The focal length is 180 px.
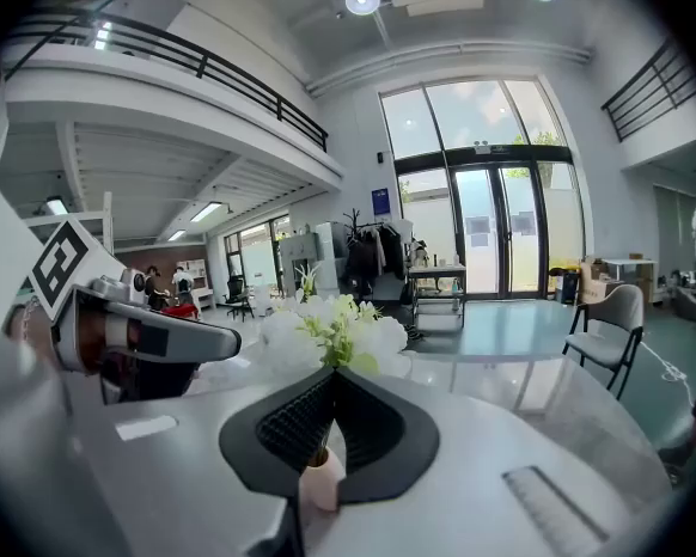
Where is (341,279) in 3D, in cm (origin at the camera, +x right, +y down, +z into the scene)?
(-11.5, 0.9, 314.4)

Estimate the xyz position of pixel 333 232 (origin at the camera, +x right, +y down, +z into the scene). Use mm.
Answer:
(-261, -816, 3138)

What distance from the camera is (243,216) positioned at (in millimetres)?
4310

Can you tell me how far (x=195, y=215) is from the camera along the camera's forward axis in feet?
9.087

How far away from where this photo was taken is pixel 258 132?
1.541 meters

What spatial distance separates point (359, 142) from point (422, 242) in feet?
7.280

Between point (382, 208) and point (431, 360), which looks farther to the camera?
point (382, 208)

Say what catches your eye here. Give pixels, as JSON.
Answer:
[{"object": "vase", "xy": [317, 478]}, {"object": "flowers", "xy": [336, 330]}]

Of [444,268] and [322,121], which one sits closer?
[444,268]

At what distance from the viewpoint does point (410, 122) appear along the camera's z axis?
2.742 metres

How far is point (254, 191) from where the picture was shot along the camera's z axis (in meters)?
3.263

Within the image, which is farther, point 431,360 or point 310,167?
point 310,167

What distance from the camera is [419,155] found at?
2811mm

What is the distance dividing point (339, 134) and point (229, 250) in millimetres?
4080

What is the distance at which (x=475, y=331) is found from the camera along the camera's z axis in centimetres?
193.3

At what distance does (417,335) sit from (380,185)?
8.198ft

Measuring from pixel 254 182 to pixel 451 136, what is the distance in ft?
12.050

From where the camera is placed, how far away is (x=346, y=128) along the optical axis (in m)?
3.021
